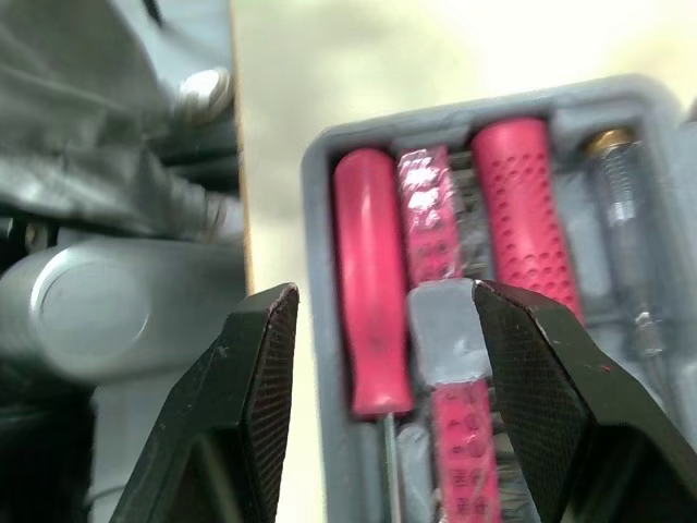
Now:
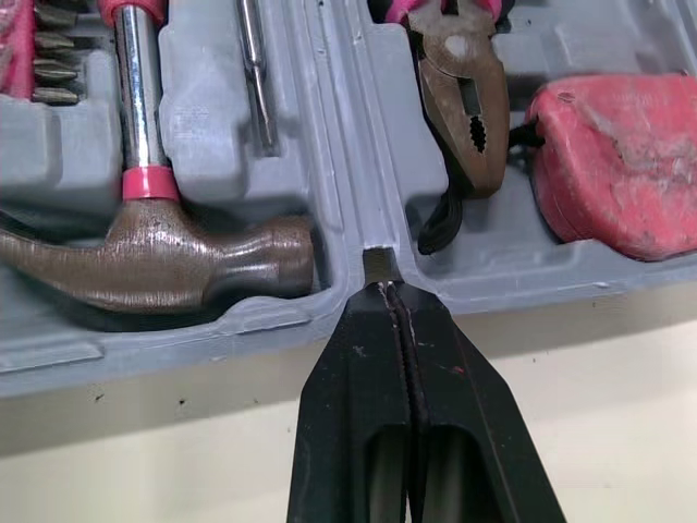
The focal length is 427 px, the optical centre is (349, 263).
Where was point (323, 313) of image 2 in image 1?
out of view
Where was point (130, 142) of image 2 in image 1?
out of view
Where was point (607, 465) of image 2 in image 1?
out of view
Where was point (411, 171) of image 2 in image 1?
out of view
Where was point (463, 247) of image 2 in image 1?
out of view
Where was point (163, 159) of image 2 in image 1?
out of view
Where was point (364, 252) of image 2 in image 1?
out of view
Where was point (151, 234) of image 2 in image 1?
out of view
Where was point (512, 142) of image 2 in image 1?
out of view
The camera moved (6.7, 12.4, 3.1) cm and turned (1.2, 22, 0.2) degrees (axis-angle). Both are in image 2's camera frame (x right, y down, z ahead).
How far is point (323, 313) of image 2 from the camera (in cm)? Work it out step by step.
Match in image 1: out of view, so can't triangulate
Estimated depth ≈ 9.4 cm
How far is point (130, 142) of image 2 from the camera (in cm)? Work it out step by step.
Match in image 1: out of view, so can't triangulate
Estimated depth ≈ 10.0 cm
